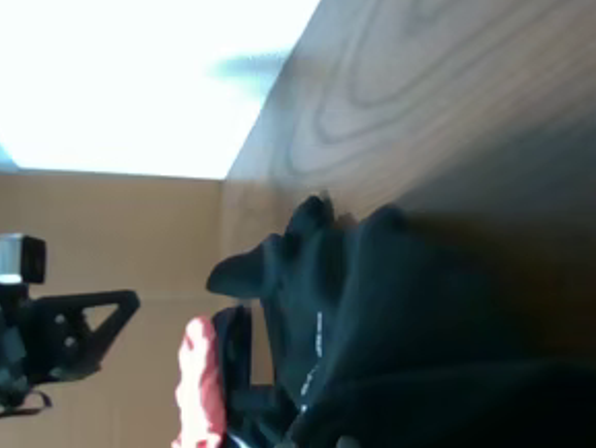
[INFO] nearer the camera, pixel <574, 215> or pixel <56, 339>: pixel <574, 215>
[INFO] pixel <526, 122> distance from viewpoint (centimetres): 23.0
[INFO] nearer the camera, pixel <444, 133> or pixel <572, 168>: pixel <572, 168>
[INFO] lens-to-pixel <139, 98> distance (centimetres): 86.0
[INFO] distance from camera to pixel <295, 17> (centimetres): 60.7
